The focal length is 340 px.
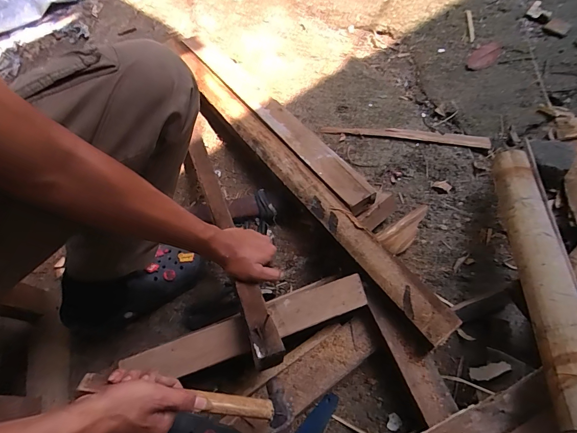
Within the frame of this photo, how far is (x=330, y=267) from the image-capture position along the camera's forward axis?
2.226ft

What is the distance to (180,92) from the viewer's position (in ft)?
1.294

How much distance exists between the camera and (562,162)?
671 mm

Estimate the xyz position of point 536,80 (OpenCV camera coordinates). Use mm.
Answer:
(639, -350, 878)

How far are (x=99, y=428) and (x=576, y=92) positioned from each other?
1.167 m

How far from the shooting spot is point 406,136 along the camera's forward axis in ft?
2.653

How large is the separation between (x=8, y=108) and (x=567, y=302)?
24.74 inches

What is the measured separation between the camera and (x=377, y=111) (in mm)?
858

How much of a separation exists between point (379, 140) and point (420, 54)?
35.6 centimetres

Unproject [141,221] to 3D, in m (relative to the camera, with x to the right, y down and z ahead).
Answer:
(-0.170, 0.006, 0.396)

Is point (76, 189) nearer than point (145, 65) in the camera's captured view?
Yes

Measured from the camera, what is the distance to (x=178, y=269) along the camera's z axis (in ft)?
2.140

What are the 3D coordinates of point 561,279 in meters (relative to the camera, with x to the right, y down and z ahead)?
(0.374, 0.087, 0.463)

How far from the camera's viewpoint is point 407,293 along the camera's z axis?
20.86 inches

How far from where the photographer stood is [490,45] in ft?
3.135

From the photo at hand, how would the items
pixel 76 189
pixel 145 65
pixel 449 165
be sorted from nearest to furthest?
pixel 76 189
pixel 145 65
pixel 449 165

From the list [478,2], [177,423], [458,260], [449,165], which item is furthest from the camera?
[478,2]

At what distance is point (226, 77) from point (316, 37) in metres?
0.315

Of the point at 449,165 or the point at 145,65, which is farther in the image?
the point at 449,165

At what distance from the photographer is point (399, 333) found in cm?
53.7

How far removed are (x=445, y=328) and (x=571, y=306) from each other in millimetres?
154

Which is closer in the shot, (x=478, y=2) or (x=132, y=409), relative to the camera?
(x=132, y=409)

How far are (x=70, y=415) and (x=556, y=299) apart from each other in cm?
58.3
